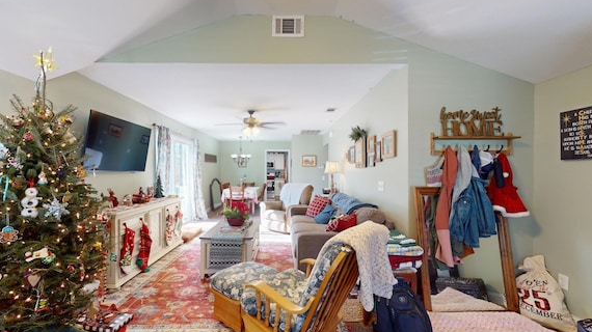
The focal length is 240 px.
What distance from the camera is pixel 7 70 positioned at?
6.51 ft

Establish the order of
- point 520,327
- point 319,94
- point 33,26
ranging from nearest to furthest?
1. point 33,26
2. point 520,327
3. point 319,94

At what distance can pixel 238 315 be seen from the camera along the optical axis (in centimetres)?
188

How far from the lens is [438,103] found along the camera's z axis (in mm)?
2622

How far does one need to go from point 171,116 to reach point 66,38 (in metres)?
2.93

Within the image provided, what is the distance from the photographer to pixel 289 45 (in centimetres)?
260

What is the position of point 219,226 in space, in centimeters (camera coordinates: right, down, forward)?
(-104, 82, 321)

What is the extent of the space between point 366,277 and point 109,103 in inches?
145

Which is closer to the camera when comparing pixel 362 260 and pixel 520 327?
pixel 362 260

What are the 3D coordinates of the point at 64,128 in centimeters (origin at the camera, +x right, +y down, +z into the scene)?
(-169, -27, 170)

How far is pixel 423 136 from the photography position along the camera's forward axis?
2.58 meters

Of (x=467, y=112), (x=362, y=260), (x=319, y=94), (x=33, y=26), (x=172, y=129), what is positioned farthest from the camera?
(x=172, y=129)

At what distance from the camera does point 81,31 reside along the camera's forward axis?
2.01 metres

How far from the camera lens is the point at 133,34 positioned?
7.52ft

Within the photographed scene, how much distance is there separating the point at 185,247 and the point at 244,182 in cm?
502

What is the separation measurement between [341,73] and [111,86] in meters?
2.93

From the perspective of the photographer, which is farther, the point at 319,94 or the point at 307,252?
the point at 319,94

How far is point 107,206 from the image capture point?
8.42 feet

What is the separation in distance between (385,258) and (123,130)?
137 inches

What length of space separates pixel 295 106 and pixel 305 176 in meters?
3.55

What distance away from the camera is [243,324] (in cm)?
190

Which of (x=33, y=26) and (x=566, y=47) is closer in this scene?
(x=33, y=26)

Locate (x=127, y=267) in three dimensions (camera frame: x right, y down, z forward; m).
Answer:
(-1.96, 1.17, 2.68)
